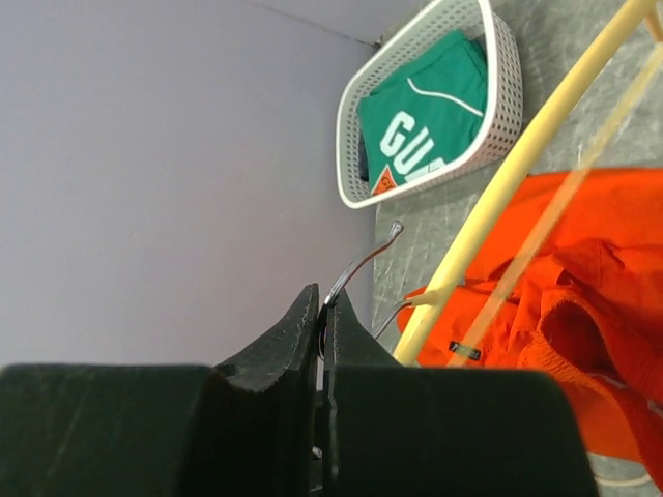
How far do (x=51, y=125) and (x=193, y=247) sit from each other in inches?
10.08

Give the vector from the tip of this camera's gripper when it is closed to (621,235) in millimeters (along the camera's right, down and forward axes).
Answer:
(277, -29, 240)

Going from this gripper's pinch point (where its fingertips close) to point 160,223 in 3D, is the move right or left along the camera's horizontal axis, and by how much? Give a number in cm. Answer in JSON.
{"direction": "left", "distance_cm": 27.4}

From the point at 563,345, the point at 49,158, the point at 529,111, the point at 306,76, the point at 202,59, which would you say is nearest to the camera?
the point at 563,345

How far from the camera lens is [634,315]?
1.206ft

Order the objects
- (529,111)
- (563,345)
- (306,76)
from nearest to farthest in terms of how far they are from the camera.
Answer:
(563,345) → (529,111) → (306,76)

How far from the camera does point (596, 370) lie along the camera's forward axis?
15.09 inches

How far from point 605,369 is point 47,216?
69.6cm

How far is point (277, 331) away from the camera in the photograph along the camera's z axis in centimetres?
9.9

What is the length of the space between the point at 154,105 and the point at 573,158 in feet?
1.944

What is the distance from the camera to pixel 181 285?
0.641 meters

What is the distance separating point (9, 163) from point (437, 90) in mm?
588

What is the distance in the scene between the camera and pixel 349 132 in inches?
29.71

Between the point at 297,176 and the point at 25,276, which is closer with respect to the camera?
the point at 25,276

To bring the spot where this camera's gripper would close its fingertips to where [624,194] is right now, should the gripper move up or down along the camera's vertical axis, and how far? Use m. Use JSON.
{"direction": "up", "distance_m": 0.066}

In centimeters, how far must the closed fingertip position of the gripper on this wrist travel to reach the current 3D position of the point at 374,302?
63.5

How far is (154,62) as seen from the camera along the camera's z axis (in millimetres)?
635

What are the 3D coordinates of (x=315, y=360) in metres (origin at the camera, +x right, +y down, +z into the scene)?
(-0.005, 0.023, 0.082)

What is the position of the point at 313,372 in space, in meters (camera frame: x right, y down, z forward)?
(-0.005, 0.025, 0.080)

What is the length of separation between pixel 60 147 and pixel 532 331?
655 millimetres

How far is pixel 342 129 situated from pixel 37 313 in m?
0.554

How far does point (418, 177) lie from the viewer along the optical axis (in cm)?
60.3

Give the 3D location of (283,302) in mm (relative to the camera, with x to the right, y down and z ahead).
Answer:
(-101, 100, 727)

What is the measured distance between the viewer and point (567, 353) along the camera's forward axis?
365 mm

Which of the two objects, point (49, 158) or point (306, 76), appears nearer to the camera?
point (49, 158)

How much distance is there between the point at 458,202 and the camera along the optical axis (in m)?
0.602
